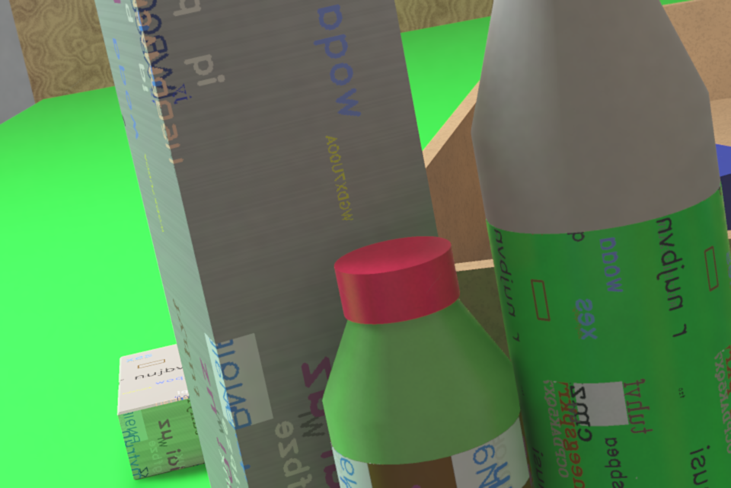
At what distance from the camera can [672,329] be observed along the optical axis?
34.3cm

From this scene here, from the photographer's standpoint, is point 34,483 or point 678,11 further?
point 678,11

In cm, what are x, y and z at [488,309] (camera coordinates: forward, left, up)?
(47.0, -4.1, -2.2)

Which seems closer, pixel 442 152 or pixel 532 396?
pixel 532 396

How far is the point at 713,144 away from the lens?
1.144 ft

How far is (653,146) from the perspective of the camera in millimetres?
332

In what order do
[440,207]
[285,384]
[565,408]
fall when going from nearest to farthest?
[565,408] → [285,384] → [440,207]

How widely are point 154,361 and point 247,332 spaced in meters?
0.223

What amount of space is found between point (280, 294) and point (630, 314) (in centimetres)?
9.5

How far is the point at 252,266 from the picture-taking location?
0.375 m

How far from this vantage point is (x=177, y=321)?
1.417 ft

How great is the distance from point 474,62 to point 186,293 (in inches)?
42.50

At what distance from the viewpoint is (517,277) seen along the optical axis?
0.353 meters

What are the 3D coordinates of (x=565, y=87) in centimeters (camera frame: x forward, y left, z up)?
(33.2, -4.7, 3.7)

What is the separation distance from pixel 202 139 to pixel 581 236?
10.1 centimetres

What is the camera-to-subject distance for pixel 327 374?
0.388 meters

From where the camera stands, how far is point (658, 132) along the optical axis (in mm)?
332
